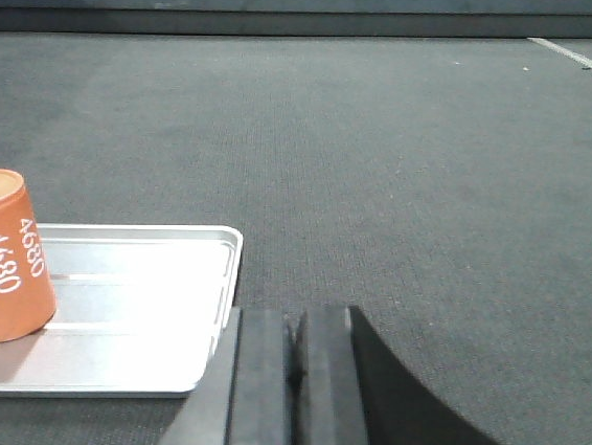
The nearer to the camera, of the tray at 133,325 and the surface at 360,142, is the tray at 133,325.
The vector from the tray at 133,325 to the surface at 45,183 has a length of 20.9 cm.
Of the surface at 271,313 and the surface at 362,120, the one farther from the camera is the surface at 362,120.
